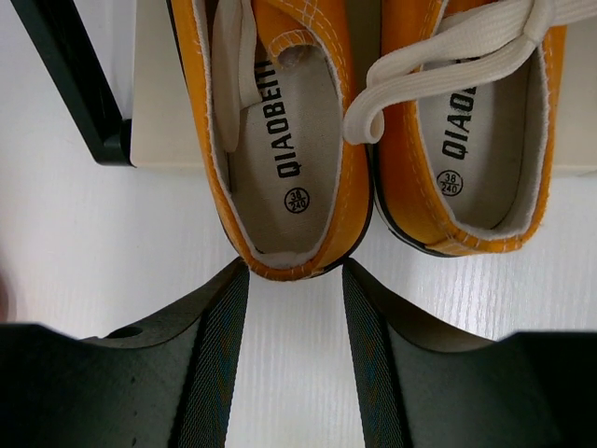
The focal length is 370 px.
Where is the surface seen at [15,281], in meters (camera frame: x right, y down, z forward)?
(-0.177, 0.036, 0.225)

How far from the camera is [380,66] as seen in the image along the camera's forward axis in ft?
0.348

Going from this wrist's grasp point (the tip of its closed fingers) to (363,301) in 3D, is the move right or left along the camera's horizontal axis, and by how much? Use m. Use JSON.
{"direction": "right", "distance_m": 0.021}

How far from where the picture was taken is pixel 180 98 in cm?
18.4

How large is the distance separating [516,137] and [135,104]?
17.3cm

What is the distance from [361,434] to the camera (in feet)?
0.659

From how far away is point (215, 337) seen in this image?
0.097 meters

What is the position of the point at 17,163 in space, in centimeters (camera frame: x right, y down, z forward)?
(-17.6, -3.7, 22.4)

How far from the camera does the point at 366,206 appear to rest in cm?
13.0

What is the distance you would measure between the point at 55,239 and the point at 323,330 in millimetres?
171

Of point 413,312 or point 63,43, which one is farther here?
point 63,43

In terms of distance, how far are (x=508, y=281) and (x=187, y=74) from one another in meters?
0.183

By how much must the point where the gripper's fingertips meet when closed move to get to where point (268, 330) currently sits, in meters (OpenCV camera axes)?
(-0.015, 0.043, 0.057)

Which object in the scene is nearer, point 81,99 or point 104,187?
point 81,99

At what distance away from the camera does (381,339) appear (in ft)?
0.274

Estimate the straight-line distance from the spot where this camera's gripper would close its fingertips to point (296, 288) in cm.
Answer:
5.8

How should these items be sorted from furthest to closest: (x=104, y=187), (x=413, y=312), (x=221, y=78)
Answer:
(x=104, y=187) > (x=221, y=78) > (x=413, y=312)

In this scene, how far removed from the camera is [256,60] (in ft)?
0.455

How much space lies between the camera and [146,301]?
21.5cm

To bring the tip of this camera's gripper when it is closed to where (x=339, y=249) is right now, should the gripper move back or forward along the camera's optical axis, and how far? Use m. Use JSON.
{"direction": "back", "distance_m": 0.027}

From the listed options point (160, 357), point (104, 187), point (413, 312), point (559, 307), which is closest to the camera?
point (160, 357)

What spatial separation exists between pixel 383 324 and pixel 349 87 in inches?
2.85

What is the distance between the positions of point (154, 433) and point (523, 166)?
0.398ft

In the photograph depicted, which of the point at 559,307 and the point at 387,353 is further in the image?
the point at 559,307

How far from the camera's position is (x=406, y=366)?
0.214 ft

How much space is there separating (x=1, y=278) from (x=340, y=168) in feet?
0.771

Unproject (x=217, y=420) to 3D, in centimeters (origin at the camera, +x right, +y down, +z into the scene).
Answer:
(-2.3, 5.5, 10.1)
